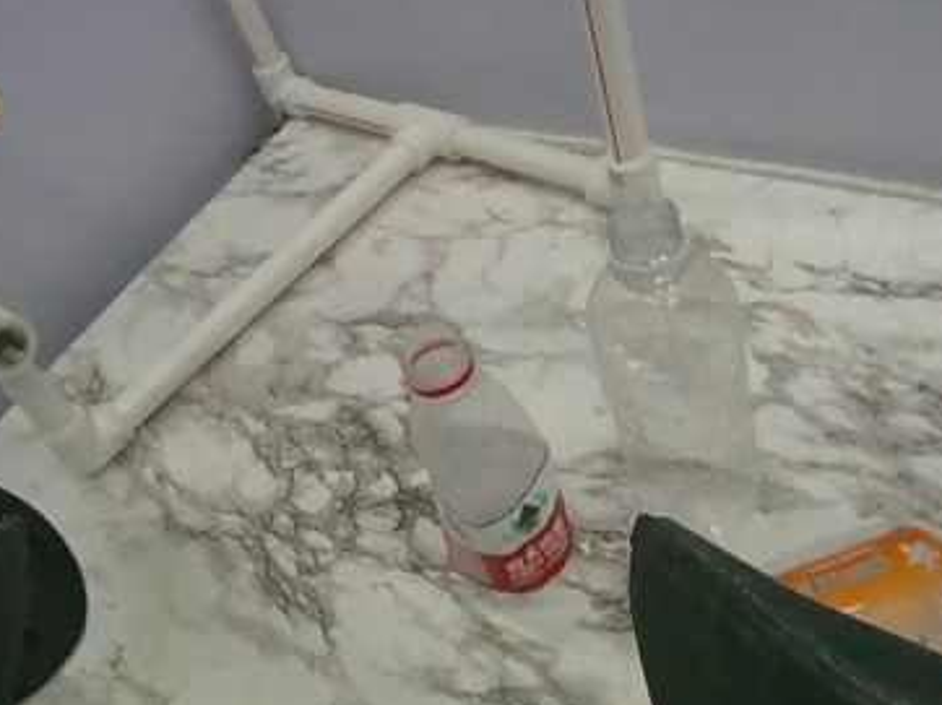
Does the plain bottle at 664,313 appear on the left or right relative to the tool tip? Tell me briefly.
Going by the photo, right.
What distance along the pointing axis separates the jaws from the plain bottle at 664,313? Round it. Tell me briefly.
Looks like 0.21 meters.
